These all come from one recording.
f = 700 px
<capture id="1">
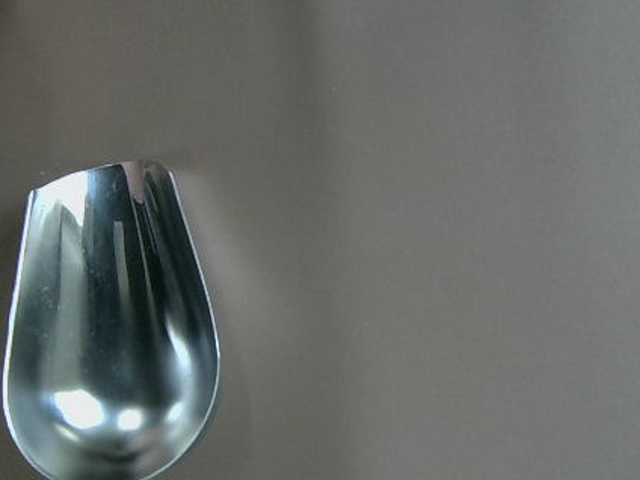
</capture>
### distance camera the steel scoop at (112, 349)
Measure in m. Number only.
0.327

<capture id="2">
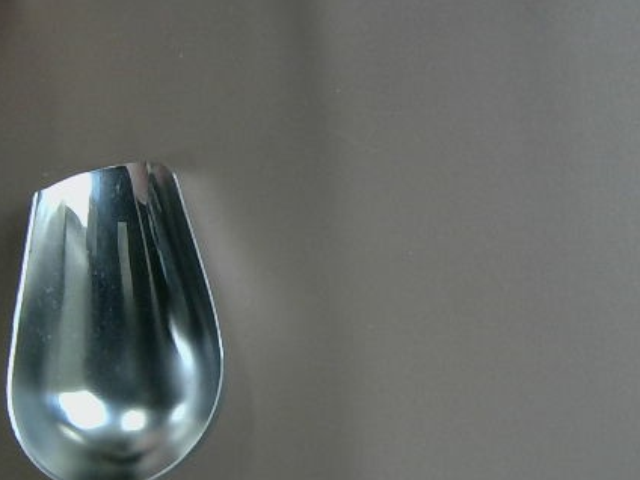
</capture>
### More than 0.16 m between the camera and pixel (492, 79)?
Yep

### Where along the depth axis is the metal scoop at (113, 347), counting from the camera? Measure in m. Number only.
0.328

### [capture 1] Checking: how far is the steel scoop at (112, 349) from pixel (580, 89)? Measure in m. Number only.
0.248

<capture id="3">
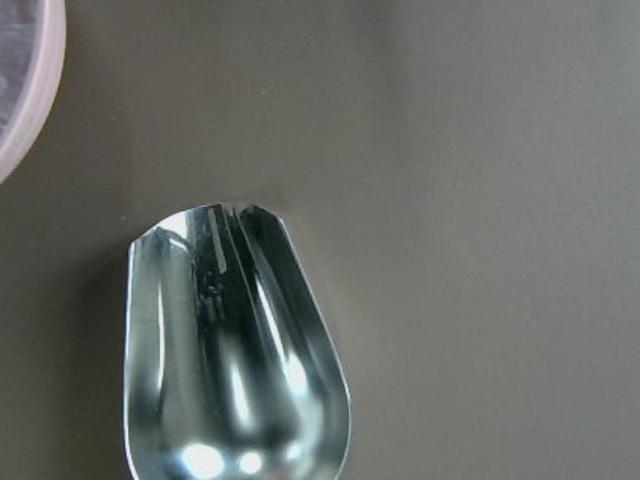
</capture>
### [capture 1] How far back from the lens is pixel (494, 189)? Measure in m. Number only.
0.326

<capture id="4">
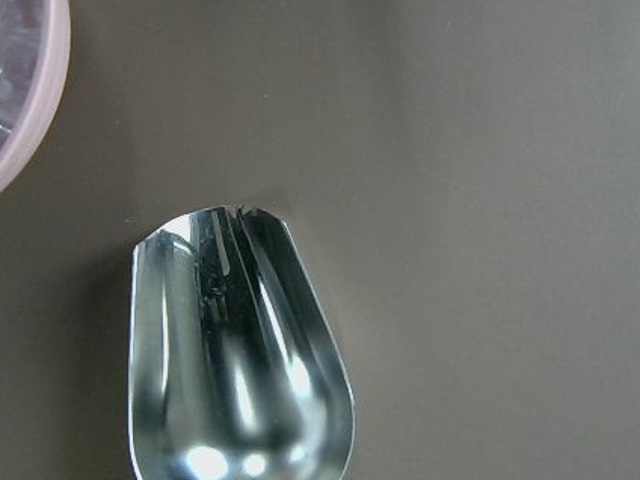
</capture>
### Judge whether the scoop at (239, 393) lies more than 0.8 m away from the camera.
Nope

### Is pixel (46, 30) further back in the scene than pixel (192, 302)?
Nope

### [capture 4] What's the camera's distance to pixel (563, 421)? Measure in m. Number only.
0.352

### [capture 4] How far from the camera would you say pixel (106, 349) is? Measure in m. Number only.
0.345

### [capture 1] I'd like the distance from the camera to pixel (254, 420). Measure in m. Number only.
0.342

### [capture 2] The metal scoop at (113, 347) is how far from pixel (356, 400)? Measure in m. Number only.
0.115

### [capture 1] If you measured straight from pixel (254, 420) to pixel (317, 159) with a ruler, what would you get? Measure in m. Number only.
0.130

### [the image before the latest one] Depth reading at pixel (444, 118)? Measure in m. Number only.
0.341

